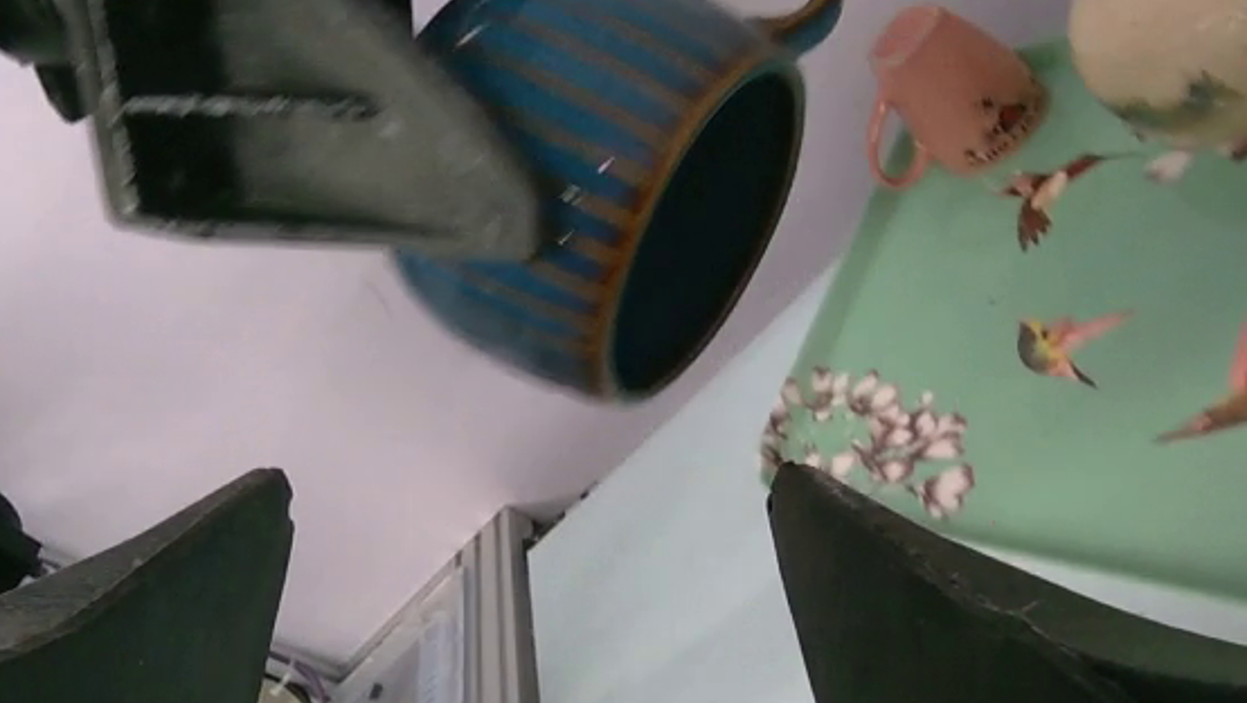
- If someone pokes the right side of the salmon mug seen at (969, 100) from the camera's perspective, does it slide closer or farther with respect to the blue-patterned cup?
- closer
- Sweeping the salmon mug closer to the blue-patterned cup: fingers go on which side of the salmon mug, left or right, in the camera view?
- right
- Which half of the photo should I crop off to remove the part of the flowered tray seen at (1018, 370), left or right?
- right
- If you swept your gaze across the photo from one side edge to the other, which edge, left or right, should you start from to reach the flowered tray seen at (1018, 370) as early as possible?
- right
